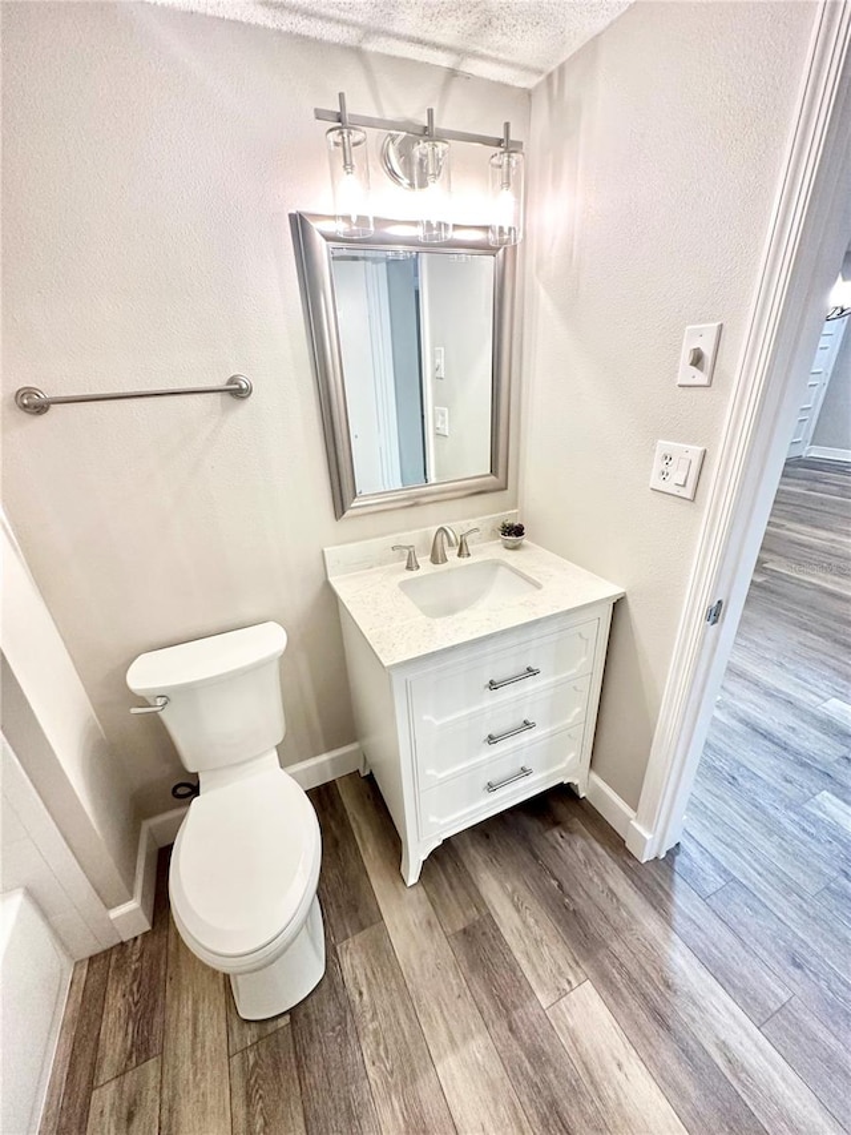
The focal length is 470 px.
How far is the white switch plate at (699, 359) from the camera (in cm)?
99.4
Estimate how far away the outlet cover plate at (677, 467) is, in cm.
109.4
